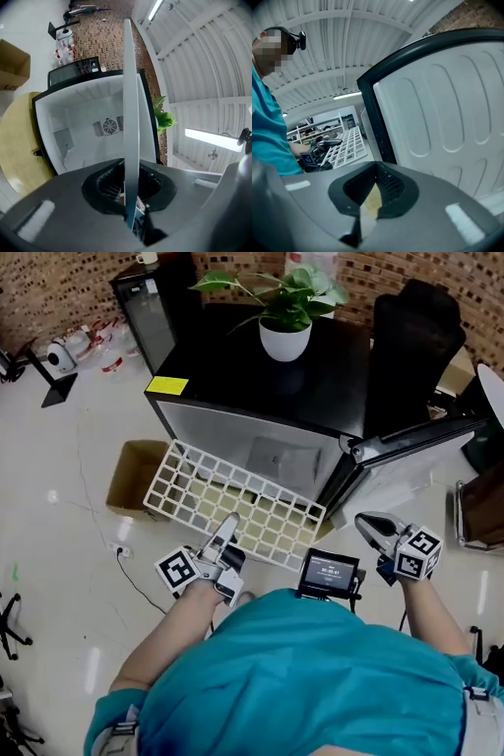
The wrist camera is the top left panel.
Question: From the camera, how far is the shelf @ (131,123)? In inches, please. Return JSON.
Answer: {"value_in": 2.9}

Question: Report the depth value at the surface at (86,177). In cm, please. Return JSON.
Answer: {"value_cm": 5.7}

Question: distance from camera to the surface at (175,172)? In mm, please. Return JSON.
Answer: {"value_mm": 62}

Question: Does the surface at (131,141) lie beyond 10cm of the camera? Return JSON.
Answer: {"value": false}

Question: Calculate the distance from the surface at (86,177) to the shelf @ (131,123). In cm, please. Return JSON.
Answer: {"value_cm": 6.7}

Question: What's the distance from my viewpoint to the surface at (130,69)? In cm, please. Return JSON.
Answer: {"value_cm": 7.6}

